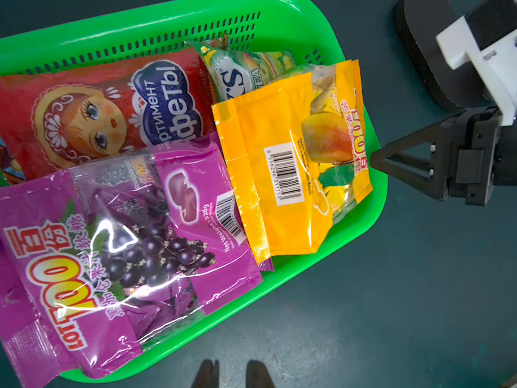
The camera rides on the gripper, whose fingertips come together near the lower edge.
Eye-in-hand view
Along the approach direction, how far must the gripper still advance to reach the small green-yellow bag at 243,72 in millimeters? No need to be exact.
230 mm

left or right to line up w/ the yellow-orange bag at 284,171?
right

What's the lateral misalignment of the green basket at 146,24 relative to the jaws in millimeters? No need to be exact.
left: 79 mm

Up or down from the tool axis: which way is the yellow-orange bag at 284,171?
up

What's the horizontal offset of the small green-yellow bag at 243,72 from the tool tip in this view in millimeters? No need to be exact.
right: 9 mm

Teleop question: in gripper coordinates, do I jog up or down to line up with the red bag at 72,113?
up

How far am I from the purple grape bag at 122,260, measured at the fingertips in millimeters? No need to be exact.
108 mm

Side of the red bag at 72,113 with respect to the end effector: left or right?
left

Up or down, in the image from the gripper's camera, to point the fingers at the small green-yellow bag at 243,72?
up

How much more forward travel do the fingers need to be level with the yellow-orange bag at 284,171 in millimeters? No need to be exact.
148 mm

